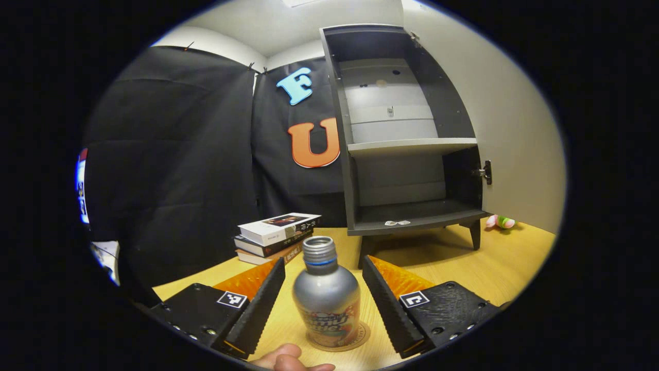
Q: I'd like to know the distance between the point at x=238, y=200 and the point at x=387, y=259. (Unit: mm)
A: 753 millimeters
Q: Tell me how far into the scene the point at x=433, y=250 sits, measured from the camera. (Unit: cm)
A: 36.6 centimeters
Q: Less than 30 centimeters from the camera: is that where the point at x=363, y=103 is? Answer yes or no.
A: No
